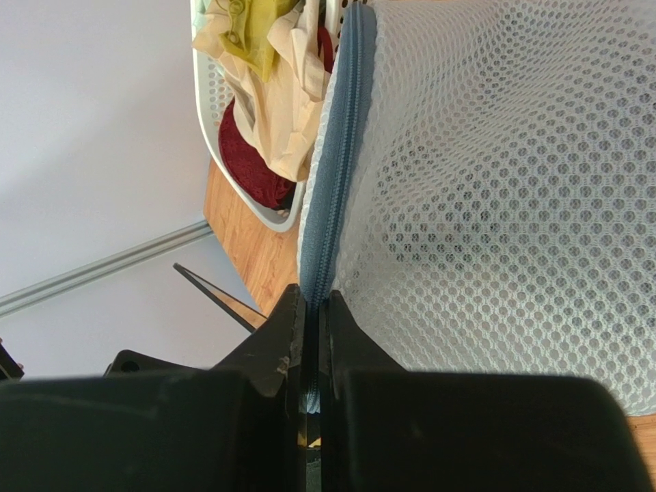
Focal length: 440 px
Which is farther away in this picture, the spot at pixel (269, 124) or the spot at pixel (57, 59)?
the spot at pixel (57, 59)
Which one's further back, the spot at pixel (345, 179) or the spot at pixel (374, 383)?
the spot at pixel (345, 179)
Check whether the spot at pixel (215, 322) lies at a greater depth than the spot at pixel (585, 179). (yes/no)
yes
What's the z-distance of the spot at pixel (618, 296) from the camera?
~5.3 inches
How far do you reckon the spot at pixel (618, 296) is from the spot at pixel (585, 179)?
~1.5 inches
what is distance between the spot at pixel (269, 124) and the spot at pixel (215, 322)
~27.0 inches
